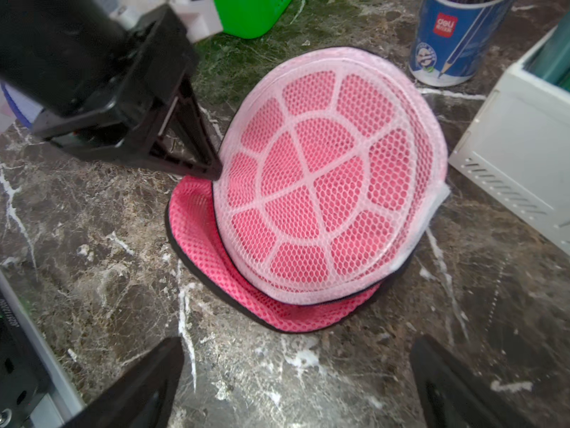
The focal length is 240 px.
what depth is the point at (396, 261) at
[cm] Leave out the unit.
12.8
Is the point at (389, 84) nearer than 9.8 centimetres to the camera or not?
Nope
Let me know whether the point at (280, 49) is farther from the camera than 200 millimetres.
Yep
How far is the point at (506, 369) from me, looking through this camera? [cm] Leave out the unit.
15.4
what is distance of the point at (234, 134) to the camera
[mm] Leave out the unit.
195
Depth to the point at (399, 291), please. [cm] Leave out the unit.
18.4
